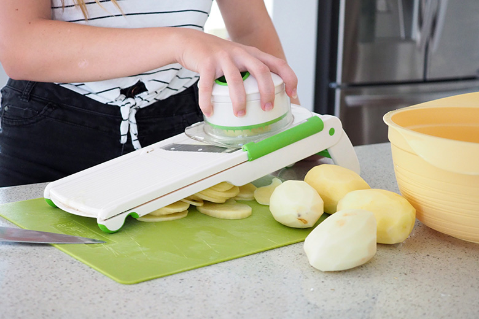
I need to know if the mandoline slicer is closer than 0.38 m to the camera. Reply YES or NO.
Answer: NO.
What's nearer the camera in this picture, point <472, 167> or point <253, 116>?
Answer: Point <472, 167>.
For this image, determine the depth of the potato at <384, 212>. Roughly is fine.
Answer: 0.86 m.
Does the camera see point <223, 184> at a greater distance than point <198, 271>? Reply YES or NO.
Answer: YES.
how far away is the potato at <384, 212> from the mandoline slicer at <194, 170>
Roughly is fine.
Answer: 0.23 m.
